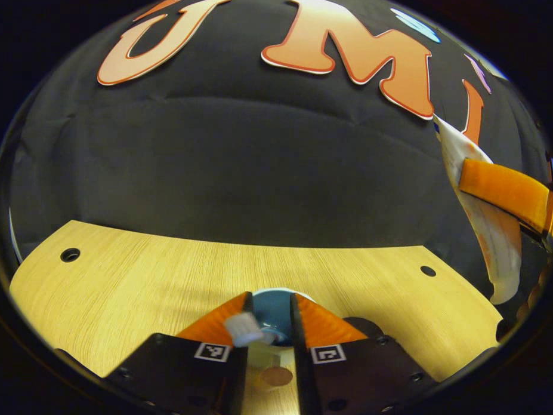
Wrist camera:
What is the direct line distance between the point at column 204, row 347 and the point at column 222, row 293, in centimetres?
25.9
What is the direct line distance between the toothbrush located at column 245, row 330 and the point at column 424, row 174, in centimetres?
53.9
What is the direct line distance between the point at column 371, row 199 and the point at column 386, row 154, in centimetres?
12.6
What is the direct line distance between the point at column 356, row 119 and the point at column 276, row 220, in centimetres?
29.2
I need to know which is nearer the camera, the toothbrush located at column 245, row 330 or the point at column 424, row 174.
toothbrush located at column 245, row 330
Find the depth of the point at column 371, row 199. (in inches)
16.2
